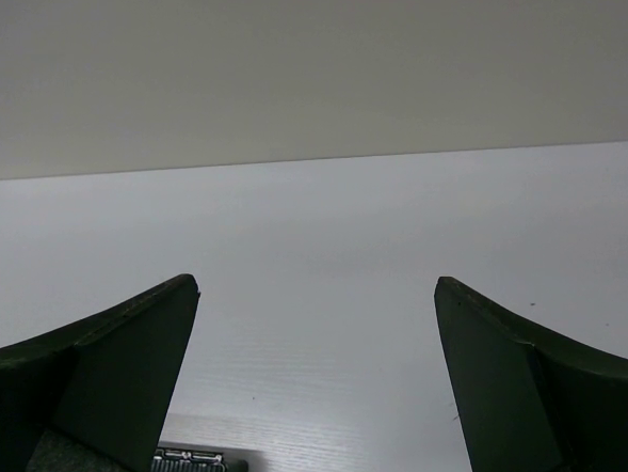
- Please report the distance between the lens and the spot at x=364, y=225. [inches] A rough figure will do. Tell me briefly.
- 19 inches from the camera.
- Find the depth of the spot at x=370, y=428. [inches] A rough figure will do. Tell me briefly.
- Looks like 15 inches.
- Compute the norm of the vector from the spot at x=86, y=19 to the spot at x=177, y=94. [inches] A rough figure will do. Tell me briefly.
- Just about 4 inches.
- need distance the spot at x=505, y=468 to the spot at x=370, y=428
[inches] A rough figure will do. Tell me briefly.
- Around 13 inches.
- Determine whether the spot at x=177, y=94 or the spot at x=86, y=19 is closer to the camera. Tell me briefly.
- The spot at x=86, y=19.
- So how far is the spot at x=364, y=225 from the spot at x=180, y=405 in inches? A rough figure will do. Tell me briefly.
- Somewhere around 11 inches.
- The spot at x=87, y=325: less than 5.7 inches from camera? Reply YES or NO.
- YES
